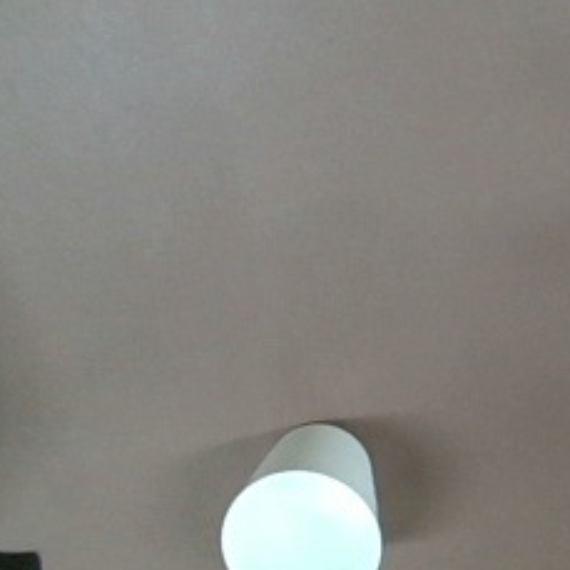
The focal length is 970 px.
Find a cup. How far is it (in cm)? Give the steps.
Pixel: (304, 521)
Edge pixels: (225, 520), (377, 520)
Size in the image = 377 - 225 = 152 px
True size ≈ 7.2 cm
Distance = focal length · true size / size in the image = 970 · 7.2 / 152 = 45.9 cm
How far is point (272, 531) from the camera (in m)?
0.46
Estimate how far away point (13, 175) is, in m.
0.51
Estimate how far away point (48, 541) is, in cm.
56.0
